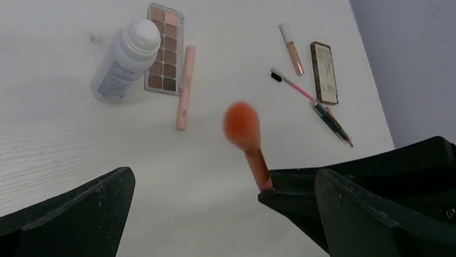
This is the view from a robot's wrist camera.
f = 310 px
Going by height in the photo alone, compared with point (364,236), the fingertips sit higher.
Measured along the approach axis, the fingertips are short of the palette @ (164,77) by 256 mm.
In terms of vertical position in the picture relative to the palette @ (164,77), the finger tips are further down.
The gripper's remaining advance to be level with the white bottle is 149 mm.
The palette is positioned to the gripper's left.
